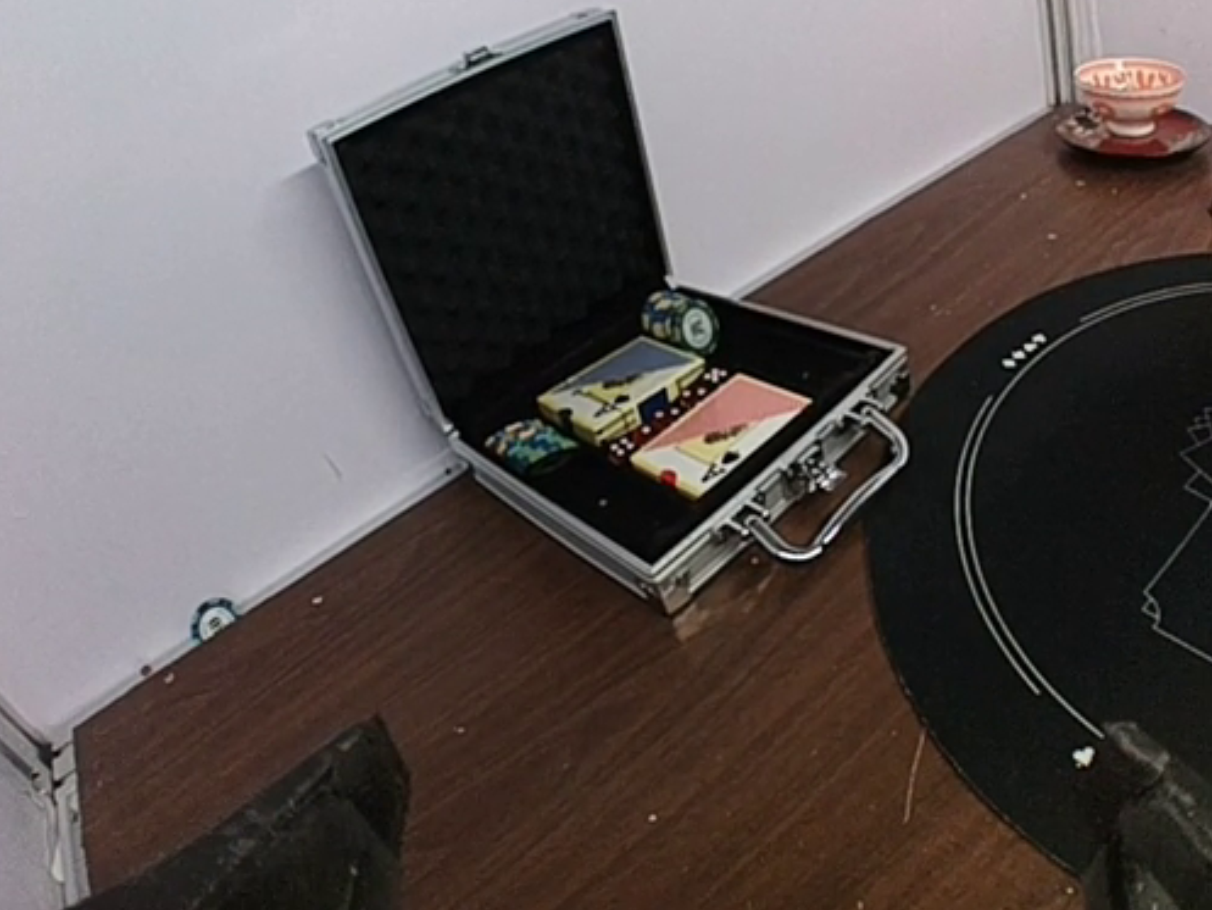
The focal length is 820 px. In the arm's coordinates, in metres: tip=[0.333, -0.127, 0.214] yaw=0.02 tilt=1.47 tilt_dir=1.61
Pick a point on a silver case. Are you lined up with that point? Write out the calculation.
Silver case: at (803, 469)
Spot straight below the gripper: below the picture
Gap right in the picture ≈ -0.006 m
Gap up in the picture ≈ 0.276 m
Picture right, in the arm's axes = (cos(yaw), sin(yaw)) = (cos(0.02), sin(0.02)) = (1.000, 0.020)
Picture up, in the arm's axes = (-sin(yaw), cos(yaw)) = (-0.020, 1.000)
Move = gap right * picture right + gap up * picture up = -0.006 * (1.000, 0.020) + 0.276 * (-0.020, 1.000) = (-0.012, 0.276) m
New position = tip + move = (0.333, -0.127) + (-0.012, 0.276) = (0.321, 0.149) m
Distance to move = sqrt((-0.012)^2 + 0.276^2) = 0.276 m
Lined up (within 0.02 m)? 0.276 >= 0.02, so no
